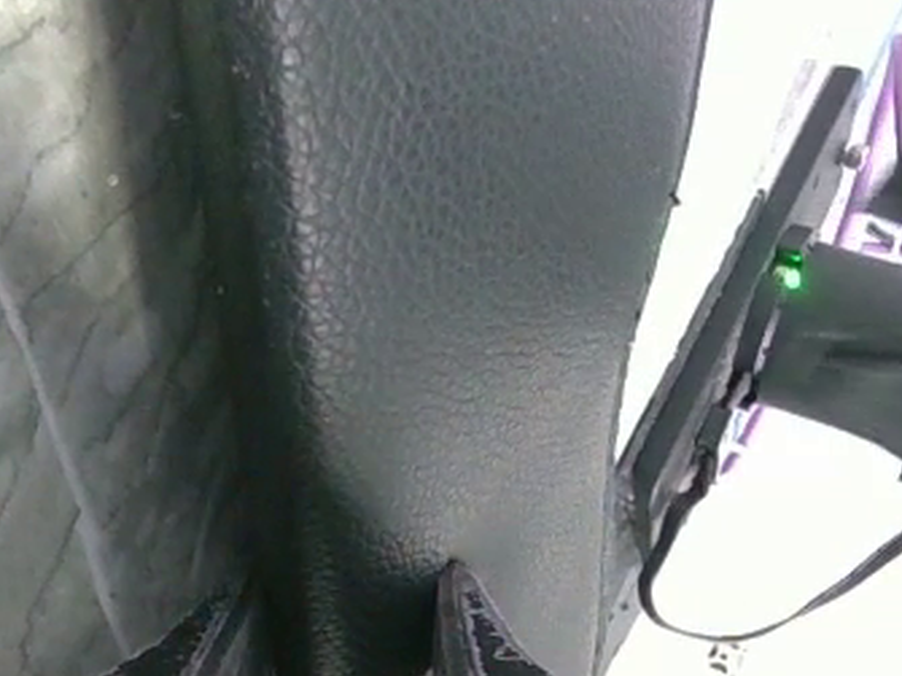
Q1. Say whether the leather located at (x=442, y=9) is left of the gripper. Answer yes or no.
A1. no

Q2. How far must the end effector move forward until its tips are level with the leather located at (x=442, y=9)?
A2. 0.023 m

